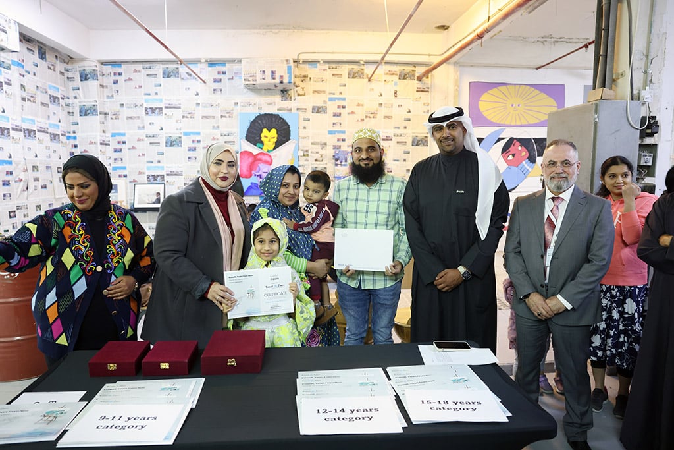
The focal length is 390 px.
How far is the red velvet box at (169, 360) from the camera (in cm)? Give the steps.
Endpoints: (143, 359), (195, 358)
Real span ≈ 19.4 cm
Apparent span = √((195 - 143)² + (359 - 358)²) = 52 px
Depth = focal length · real span / apparent span = 390 · 19.4 / 52 = 145.5 cm
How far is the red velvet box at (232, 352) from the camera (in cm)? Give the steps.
Endpoints: (200, 355), (264, 355)
Real span ≈ 23.8 cm
Apparent span = 264 - 200 = 64 px
Depth = focal length · real span / apparent span = 390 · 23.8 / 64 = 145.0 cm
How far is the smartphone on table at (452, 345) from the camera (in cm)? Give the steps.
Endpoints: (434, 345), (470, 345)
Real span ≈ 15.6 cm
Apparent span = 470 - 434 = 36 px
Depth = focal length · real span / apparent span = 390 · 15.6 / 36 = 169.0 cm
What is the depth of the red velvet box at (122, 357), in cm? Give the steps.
Endpoints: (90, 359), (144, 358)
Real span ≈ 19.9 cm
Apparent span = √((144 - 90)² + (359 - 358)²) = 54 px
Depth = focal length · real span / apparent span = 390 · 19.9 / 54 = 143.7 cm
